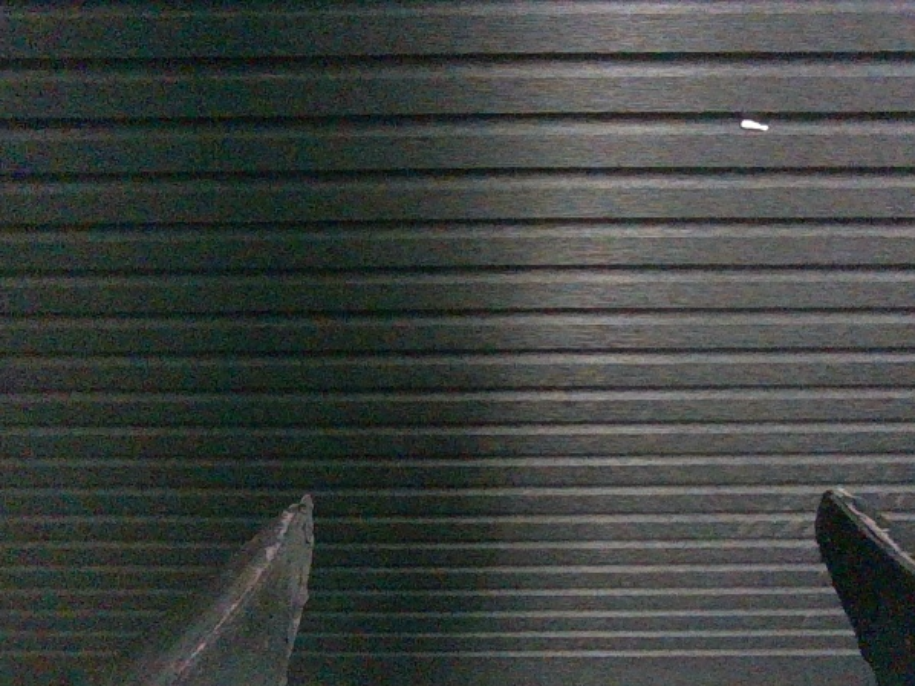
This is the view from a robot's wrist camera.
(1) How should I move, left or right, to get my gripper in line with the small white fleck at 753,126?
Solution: right
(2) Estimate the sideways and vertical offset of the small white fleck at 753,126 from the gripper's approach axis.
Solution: right by 9.7 cm, up by 3.2 cm
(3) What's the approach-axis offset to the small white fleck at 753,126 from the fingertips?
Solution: 21.2 cm
